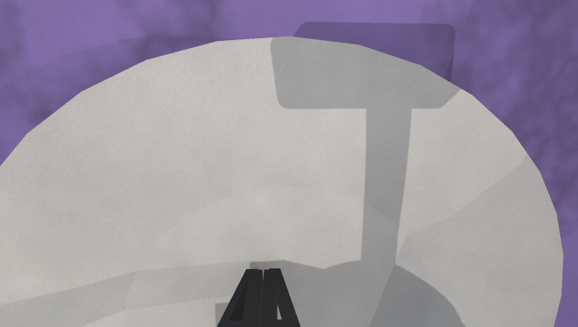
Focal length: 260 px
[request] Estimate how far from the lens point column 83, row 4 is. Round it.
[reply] Roughly 9 cm from the viewpoint.
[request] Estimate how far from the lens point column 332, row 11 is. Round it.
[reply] Roughly 9 cm from the viewpoint.
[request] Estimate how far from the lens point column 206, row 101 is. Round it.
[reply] Roughly 8 cm from the viewpoint.
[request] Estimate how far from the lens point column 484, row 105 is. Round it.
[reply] Roughly 11 cm from the viewpoint.
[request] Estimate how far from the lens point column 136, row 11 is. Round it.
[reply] Roughly 9 cm from the viewpoint.
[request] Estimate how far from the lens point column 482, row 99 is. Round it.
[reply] Roughly 11 cm from the viewpoint.
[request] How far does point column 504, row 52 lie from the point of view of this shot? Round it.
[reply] Maybe 10 cm.
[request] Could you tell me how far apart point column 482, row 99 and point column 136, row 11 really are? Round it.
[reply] Looks like 13 cm.
